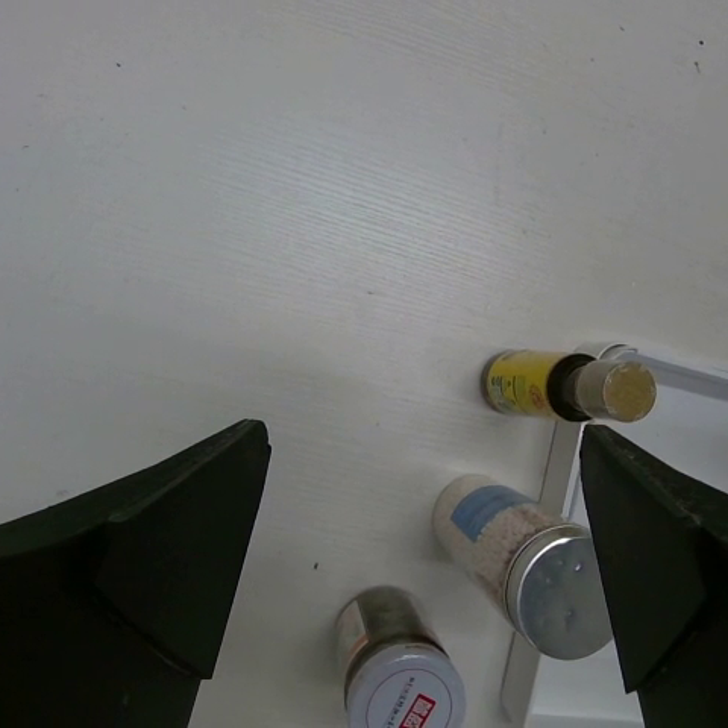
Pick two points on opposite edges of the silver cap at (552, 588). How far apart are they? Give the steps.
True size: about 5.5 cm
Edges: (541, 534), (567, 658)
Size in the image = sqrt((567 - 541)^2 + (658 - 534)^2) = 127 px
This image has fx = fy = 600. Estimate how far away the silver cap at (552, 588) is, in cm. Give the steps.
Distance from the camera = focal length * true size / size in the image = 600 * 5.5 / 127 = 26.0 cm
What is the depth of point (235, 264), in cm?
36.7
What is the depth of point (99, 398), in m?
0.348
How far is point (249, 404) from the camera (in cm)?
37.0
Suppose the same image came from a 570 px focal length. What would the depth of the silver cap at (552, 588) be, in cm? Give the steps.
Distance from the camera = focal length * true size / size in the image = 570 * 5.5 / 127 = 24.7 cm
